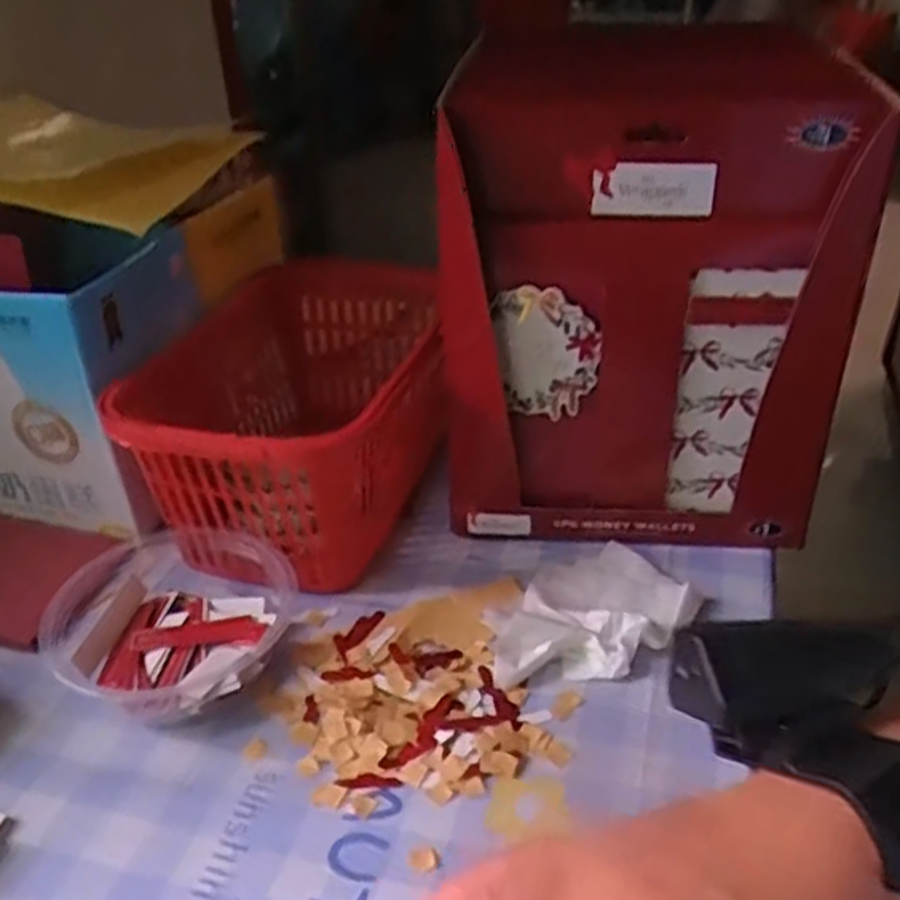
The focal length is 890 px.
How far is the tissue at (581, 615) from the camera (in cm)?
45.6
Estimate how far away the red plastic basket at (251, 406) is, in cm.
54.8
